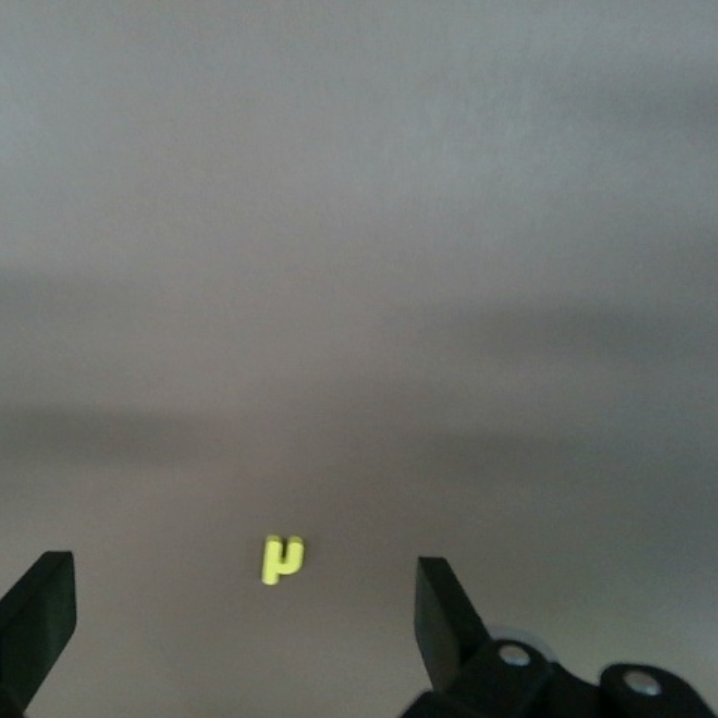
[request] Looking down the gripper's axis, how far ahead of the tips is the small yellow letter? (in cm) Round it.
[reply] Measured along the approach axis, the fingertips are short of the small yellow letter by 22 cm.
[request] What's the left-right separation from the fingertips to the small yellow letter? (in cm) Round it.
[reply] Taken left-right from the claw, the small yellow letter is located 1 cm right.
